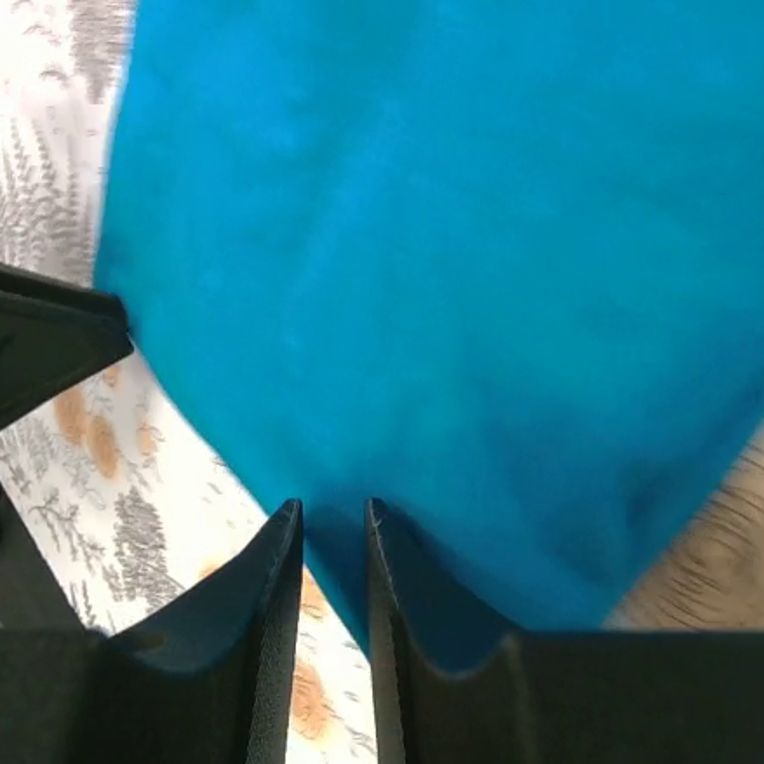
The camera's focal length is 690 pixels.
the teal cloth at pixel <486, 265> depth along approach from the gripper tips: 0.03 metres
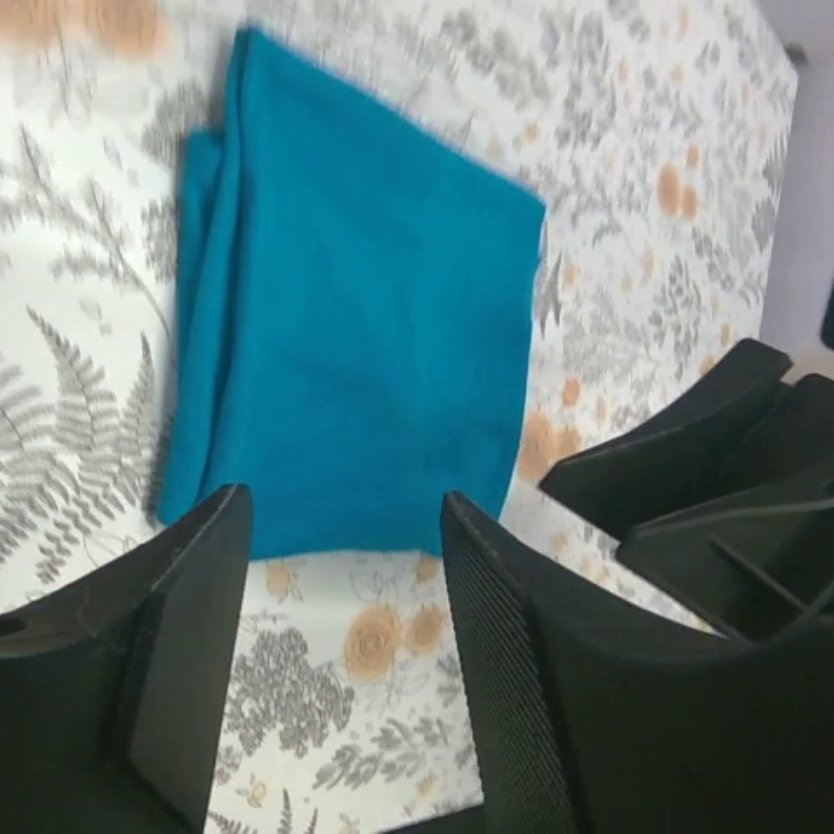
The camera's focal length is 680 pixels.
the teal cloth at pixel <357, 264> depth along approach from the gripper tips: 0.17 metres
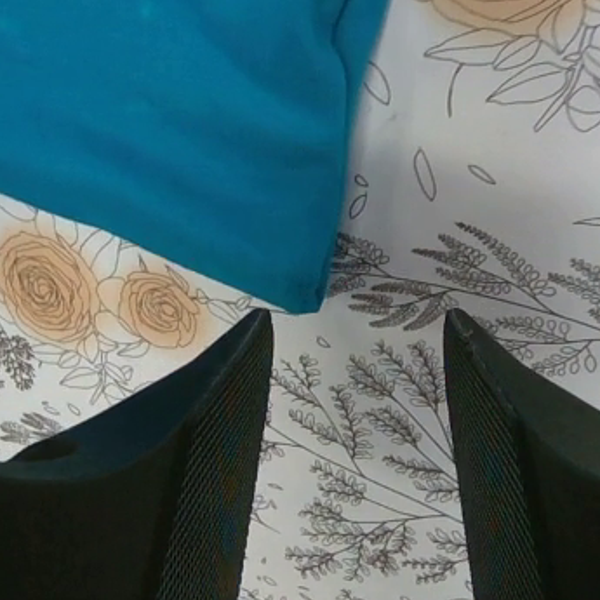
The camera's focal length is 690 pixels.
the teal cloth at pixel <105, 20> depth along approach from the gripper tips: 0.07 metres
